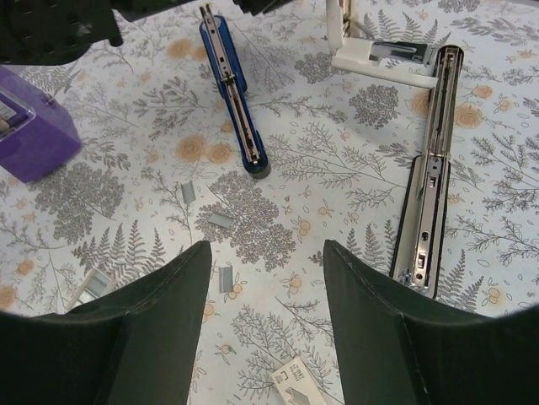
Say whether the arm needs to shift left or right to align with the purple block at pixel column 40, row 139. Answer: left
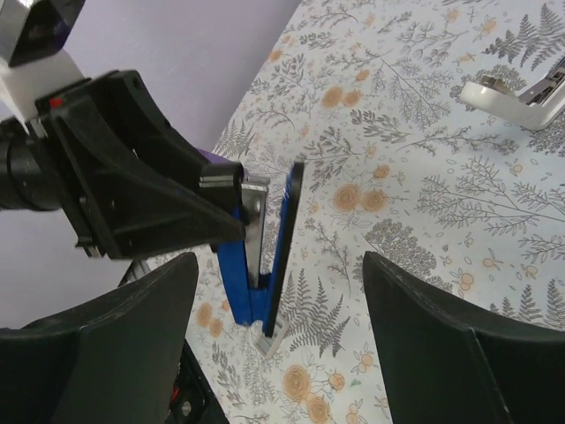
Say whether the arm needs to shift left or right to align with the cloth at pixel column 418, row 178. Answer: right
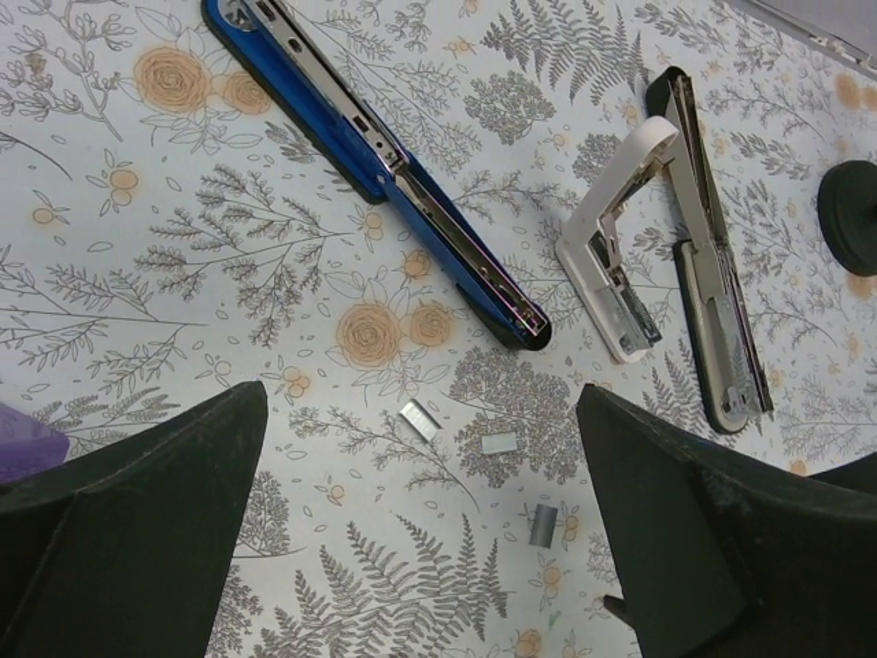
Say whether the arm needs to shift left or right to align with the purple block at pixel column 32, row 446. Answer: left
